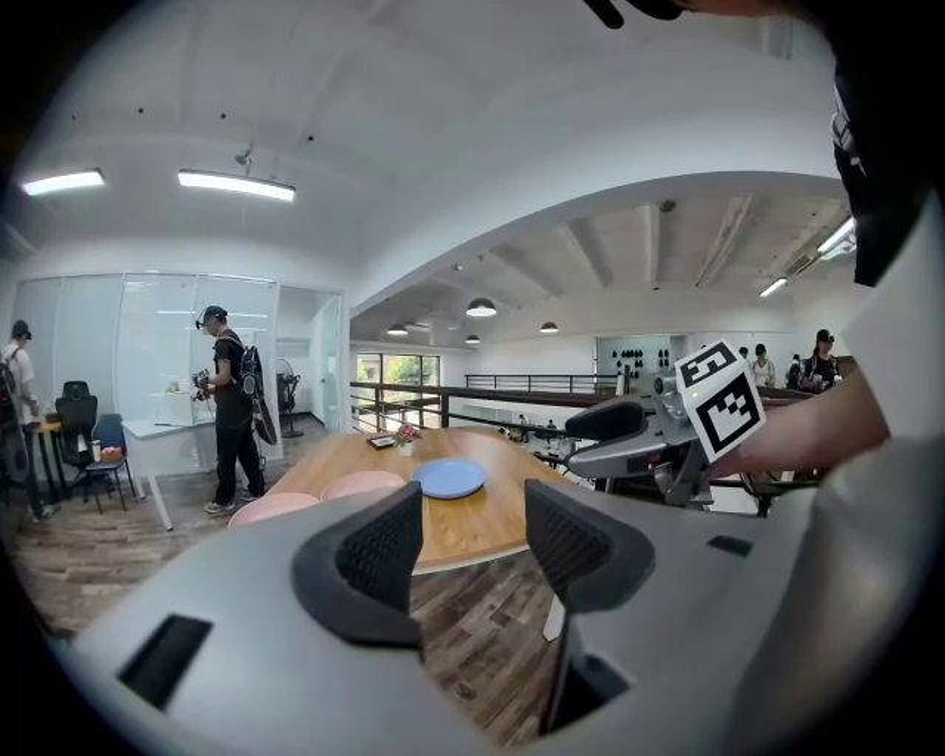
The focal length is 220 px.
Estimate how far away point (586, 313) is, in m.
5.979
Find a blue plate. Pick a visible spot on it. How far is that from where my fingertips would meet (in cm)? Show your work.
Where the fingertips would meet: pixel (488, 480), depth ≈ 11.0 cm
Blue plate: pixel (449, 477), depth ≈ 71.5 cm
Forward = object depth - fingertip depth = 71.5 - 11.0 = 60.5 cm
Right of the fingertips ≈ -9.0 cm
Down from the fingertips ≈ 28.5 cm
Distance = √(forward² + right² + down²) = √(60.5² + (-9.0)² + 28.5²) = 67.5 cm
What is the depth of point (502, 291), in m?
5.614
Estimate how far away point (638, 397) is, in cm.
22.4
